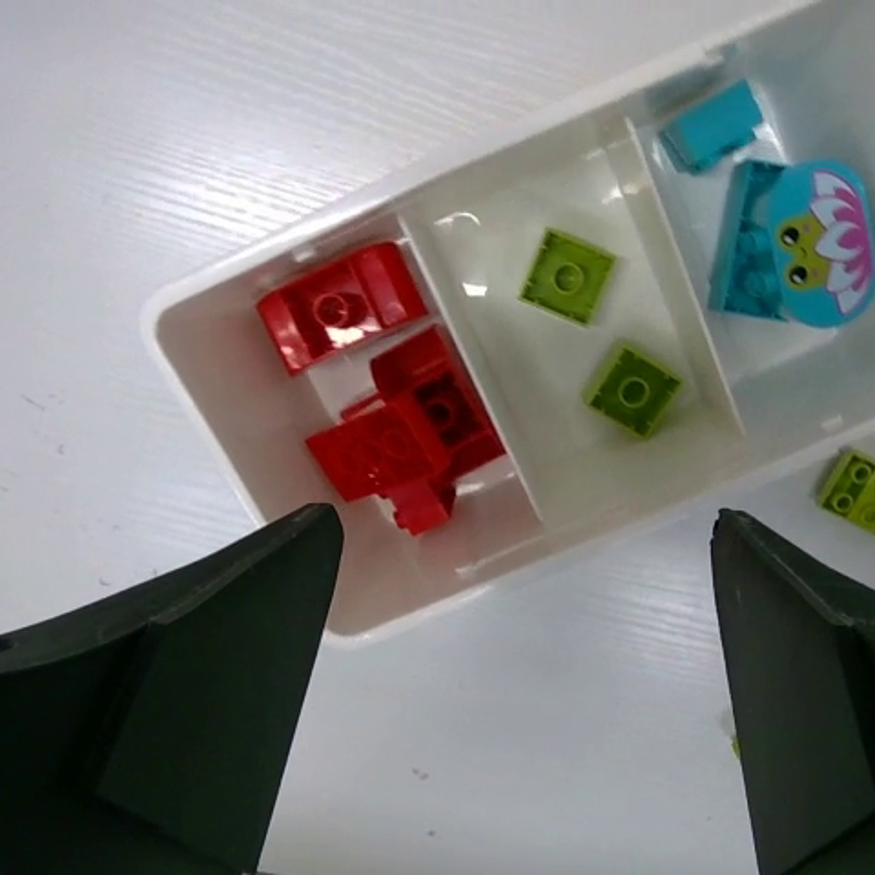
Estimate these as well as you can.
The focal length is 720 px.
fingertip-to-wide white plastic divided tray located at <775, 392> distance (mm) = 198
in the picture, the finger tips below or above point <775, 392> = below
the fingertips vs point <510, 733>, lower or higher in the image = higher
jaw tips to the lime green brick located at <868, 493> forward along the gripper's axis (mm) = 117
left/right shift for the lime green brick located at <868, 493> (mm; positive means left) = -160
